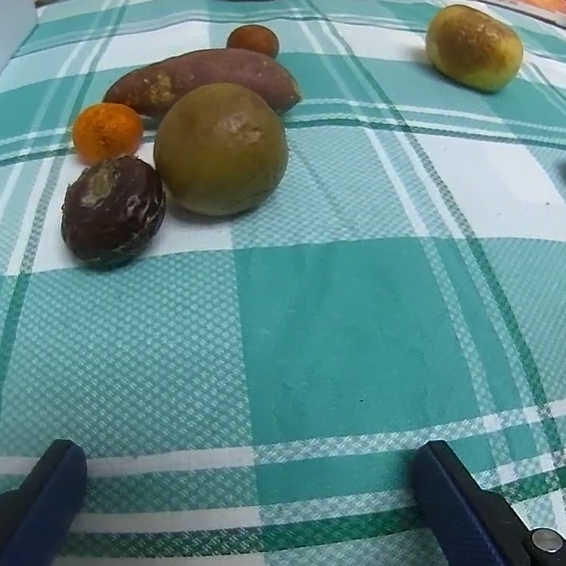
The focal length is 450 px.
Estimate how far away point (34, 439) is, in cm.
11.8
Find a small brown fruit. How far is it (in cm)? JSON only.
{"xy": [261, 40], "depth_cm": 22.4}
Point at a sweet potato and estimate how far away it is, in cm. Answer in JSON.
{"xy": [149, 89], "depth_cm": 18.0}
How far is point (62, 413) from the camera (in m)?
0.12
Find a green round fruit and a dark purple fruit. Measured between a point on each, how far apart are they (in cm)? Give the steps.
Green round fruit: pixel (221, 148), depth ~ 13.7 cm
Dark purple fruit: pixel (112, 210), depth ~ 13.7 cm
Gap in the image plane ~ 4.1 cm
Depth gap = 13.7 - 13.7 = 0.0 cm
Distance = sqrt(gap in the image plane**2 + depth gap**2) = sqrt(4.1**2 + 0.0**2) = 4.1 cm
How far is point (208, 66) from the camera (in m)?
0.17
